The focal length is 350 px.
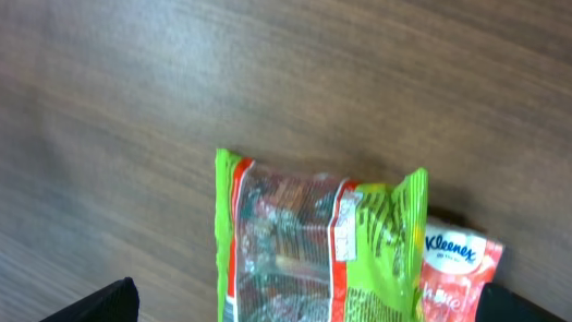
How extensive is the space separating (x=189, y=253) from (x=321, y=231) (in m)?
0.122

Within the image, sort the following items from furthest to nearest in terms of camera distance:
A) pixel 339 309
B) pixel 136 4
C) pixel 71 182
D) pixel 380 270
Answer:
pixel 71 182
pixel 136 4
pixel 339 309
pixel 380 270

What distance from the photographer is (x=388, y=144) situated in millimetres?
226

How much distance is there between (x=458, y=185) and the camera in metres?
0.218

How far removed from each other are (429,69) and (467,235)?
0.103 m

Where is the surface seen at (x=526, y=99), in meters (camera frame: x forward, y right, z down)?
(0.204, 0.145, -0.037)

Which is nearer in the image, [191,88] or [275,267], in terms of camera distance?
[275,267]

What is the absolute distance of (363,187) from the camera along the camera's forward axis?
199 mm

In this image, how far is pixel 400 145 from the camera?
224 mm

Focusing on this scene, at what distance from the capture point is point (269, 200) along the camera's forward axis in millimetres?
217

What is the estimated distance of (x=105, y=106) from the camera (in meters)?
0.276

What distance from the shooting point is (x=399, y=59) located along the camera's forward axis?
22.0 centimetres

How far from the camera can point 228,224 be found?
240 millimetres

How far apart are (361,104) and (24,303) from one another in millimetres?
329

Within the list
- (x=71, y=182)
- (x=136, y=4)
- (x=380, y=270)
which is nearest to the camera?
(x=380, y=270)

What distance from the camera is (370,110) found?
0.227 meters

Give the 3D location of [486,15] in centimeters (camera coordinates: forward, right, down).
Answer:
(20.6, 12.0, -8.7)

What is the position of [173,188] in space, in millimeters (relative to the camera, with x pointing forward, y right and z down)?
(268, -83, 20)

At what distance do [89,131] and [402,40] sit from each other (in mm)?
238

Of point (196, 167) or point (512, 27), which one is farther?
point (196, 167)

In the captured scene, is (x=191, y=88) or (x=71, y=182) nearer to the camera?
(x=191, y=88)

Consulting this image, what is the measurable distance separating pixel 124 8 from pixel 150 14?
0.022 metres

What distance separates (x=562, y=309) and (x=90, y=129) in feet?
1.155
